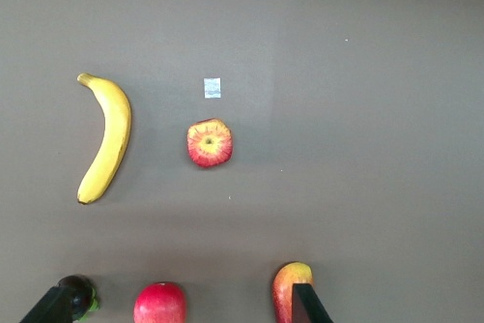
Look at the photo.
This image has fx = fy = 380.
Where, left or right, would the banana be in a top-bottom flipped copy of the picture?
Left.
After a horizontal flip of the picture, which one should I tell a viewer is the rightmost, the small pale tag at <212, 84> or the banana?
The banana.
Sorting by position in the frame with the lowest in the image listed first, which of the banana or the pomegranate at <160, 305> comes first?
The pomegranate.
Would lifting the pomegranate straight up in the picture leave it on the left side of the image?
Yes.
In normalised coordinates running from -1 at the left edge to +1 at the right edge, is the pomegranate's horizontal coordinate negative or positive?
Negative.
